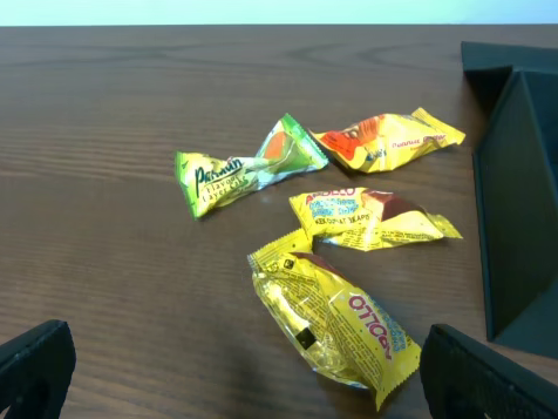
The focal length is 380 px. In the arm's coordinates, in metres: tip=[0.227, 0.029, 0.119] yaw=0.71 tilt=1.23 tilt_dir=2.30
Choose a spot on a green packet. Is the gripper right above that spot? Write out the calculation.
Green packet: at (216, 180)
Where the gripper would land: below the image
Gap right in the image: about -0.027 m
Gap up in the image: about 0.177 m
Image right, in the arm's axes = (cos(yaw), sin(yaw)) = (cos(0.71), sin(0.71)) = (0.758, 0.652)
Image up, in the arm's axes = (-sin(yaw), cos(yaw)) = (-0.652, 0.758)
Move = gap right * image right + gap up * image up = -0.027 * (0.758, 0.652) + 0.177 * (-0.652, 0.758) = (-0.136, 0.117) m
Target = tip + move = (0.227, 0.029) + (-0.136, 0.117) = (0.091, 0.146) m
Length of the move = sqrt((-0.136)^2 + 0.117^2) = 0.179 m
Lined up (within 0.02 m)? 0.179 >= 0.02, so no
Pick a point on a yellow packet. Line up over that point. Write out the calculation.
Yellow packet: at (354, 344)
Where the gripper would land: below the image
Gap right in the image: about 0.053 m
Gap up in the image: about 0.047 m
Image right, in the arm's axes = (cos(yaw), sin(yaw)) = (cos(0.71), sin(0.71)) = (0.758, 0.652)
Image up, in the arm's axes = (-sin(yaw), cos(yaw)) = (-0.652, 0.758)
Move = gap right * image right + gap up * image up = 0.053 * (0.758, 0.652) + 0.047 * (-0.652, 0.758) = (0.010, 0.070) m
Target = tip + move = (0.227, 0.029) + (0.010, 0.070) = (0.237, 0.099) m
Length of the move = sqrt(0.010^2 + 0.070^2) = 0.071 m
Lined up to begin with (within 0.02 m)? 0.071 >= 0.02, so no
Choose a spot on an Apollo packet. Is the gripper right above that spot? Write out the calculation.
Apollo packet: at (386, 141)
Where the gripper would land: below the image
Gap right in the image: about 0.111 m
Gap up in the image: about 0.215 m
Image right, in the arm's axes = (cos(yaw), sin(yaw)) = (cos(0.71), sin(0.71)) = (0.758, 0.652)
Image up, in the arm's axes = (-sin(yaw), cos(yaw)) = (-0.652, 0.758)
Move = gap right * image right + gap up * image up = 0.111 * (0.758, 0.652) + 0.215 * (-0.652, 0.758) = (-0.056, 0.235) m
Target = tip + move = (0.227, 0.029) + (-0.056, 0.235) = (0.171, 0.264) m
Length of the move = sqrt((-0.056)^2 + 0.235^2) = 0.242 m
Lined up (within 0.02 m)? 0.242 >= 0.02, so no
